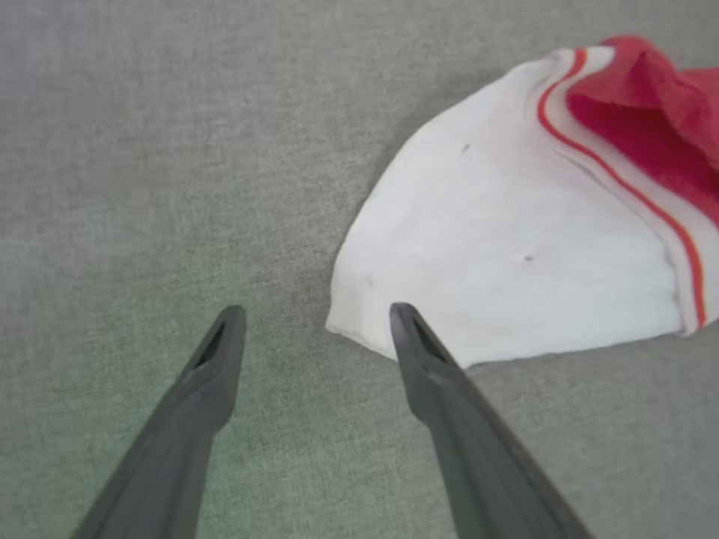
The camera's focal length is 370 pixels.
Q1. Measure the point at (221, 379) to the point at (517, 91), straight line. Give it in centimeters. Roughly is fine. Tell me briefly.
A1. Straight line: 16 cm.

Q2. The point at (221, 379) is less than 3 cm from camera, true? Answer yes or no.
A2. No.

Q3. Camera-to-point at (703, 269) range? Give it in centimeters. Roughly is fine. Answer in a sentence.
A3. The point at (703, 269) sits about 16 cm away.

Q4. What's the camera depth reading for the point at (710, 363)? Give it in centimeters. Roughly is fine. Tell me briefly.
A4. Roughly 18 cm.

